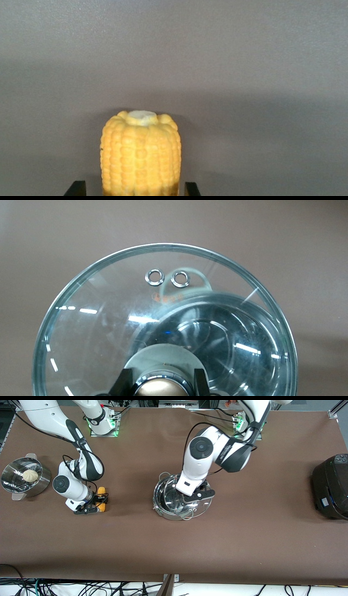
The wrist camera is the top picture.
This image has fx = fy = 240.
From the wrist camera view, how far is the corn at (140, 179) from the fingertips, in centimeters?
Looks like 3.5 cm.
